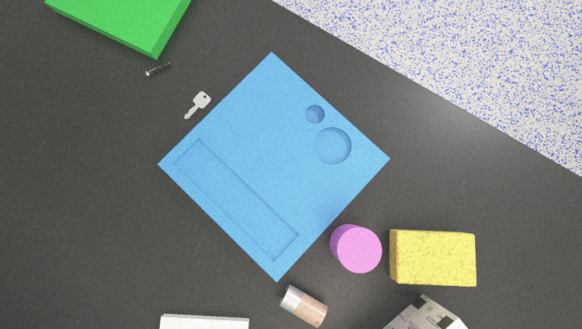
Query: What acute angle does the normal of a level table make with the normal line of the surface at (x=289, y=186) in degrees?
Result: ~0°
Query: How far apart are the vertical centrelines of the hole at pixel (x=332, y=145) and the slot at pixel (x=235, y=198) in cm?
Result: ~13.2 centimeters
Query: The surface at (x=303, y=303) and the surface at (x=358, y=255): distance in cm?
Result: ~8.8 centimeters
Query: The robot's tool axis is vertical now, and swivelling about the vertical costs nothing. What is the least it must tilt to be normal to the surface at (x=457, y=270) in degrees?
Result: ~0°
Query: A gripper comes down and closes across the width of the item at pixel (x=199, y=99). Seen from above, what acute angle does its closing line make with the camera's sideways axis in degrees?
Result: ~41°
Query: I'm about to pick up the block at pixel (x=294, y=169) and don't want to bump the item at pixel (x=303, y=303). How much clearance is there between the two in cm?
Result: ~1.4 centimeters
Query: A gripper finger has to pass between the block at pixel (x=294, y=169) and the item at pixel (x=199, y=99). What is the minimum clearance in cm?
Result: ~1.7 centimeters
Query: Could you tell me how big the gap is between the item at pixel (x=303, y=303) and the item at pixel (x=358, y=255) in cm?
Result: ~5.2 centimeters
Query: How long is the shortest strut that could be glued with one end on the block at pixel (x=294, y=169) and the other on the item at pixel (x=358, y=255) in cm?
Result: ~1.1 centimeters
